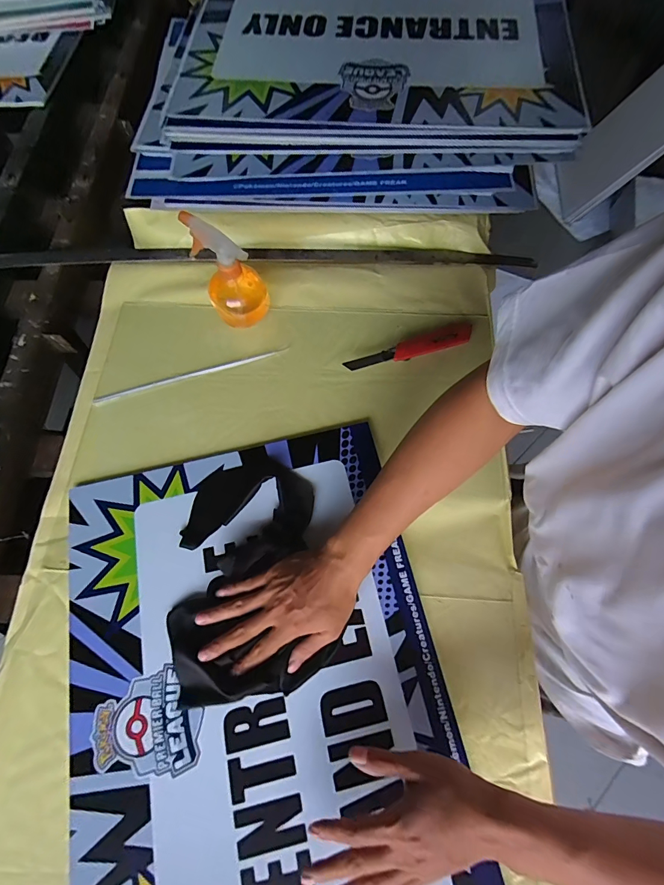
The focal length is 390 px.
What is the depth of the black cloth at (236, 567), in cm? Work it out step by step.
Edges: (260, 456), (259, 695)
True span ≈ 29.2 cm
Span in pixels = sqrt((260 - 259)^2 + (695 - 456)^2) = 239 px
Depth = focal length * true span / span in pixels = 390 * 29.2 / 239 = 47.6 cm
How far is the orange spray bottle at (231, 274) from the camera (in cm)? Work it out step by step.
Edges: (183, 210), (251, 326)
True span ≈ 19.2 cm
Span in pixels = sqrt((251 - 183)^2 + (326 - 210)^2) = 134 px
Depth = focal length * true span / span in pixels = 390 * 19.2 / 134 = 55.9 cm
